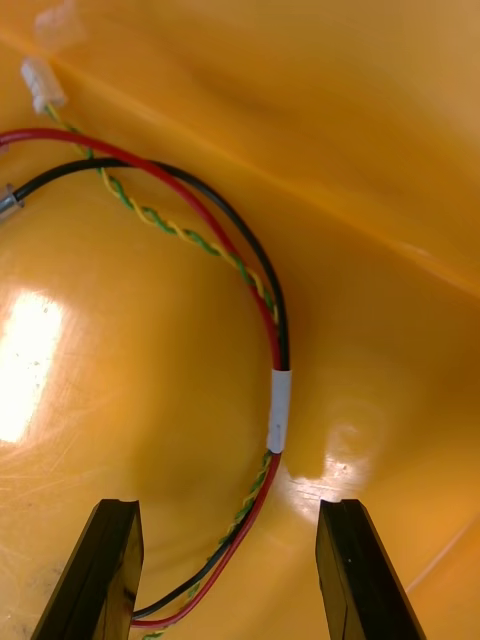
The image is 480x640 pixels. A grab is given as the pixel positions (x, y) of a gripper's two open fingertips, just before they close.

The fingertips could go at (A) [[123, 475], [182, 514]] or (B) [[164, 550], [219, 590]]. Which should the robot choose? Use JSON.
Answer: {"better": "B", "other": "misses"}

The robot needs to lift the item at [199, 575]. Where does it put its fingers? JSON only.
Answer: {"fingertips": [[148, 556], [217, 593]]}

